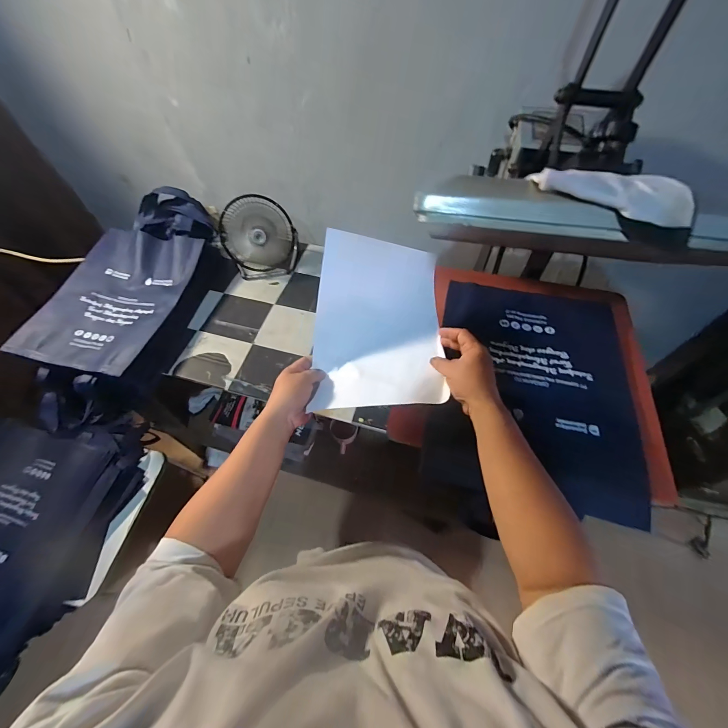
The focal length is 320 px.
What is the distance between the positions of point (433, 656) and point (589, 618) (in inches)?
5.31

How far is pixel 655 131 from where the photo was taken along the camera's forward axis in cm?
64.1

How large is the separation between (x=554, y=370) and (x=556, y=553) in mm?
293

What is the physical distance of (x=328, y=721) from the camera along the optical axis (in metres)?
0.178

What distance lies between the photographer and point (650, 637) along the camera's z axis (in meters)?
1.321

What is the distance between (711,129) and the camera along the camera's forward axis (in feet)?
1.988

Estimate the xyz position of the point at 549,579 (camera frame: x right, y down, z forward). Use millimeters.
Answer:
(188, 219, 325)

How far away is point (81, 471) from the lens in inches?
34.56

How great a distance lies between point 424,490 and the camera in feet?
2.528

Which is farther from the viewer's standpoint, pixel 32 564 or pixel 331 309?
pixel 32 564

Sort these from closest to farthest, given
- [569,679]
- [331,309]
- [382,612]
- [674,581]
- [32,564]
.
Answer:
[569,679], [382,612], [331,309], [32,564], [674,581]

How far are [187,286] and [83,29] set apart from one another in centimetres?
91.5

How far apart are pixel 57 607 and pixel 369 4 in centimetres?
146.8

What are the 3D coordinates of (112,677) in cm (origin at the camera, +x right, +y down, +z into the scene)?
(-15.7, 19.5, 19.9)

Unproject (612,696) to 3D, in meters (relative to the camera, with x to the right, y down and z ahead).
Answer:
(0.162, 0.217, 0.209)

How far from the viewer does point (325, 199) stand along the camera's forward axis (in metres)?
0.896

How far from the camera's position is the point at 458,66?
2.075 ft

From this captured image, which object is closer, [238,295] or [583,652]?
[583,652]

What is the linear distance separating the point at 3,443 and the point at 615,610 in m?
1.474

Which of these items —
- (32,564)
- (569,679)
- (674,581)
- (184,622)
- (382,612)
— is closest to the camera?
(569,679)

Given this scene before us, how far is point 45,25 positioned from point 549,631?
1.776 meters

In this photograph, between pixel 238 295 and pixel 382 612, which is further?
pixel 238 295

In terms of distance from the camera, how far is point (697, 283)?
0.852m
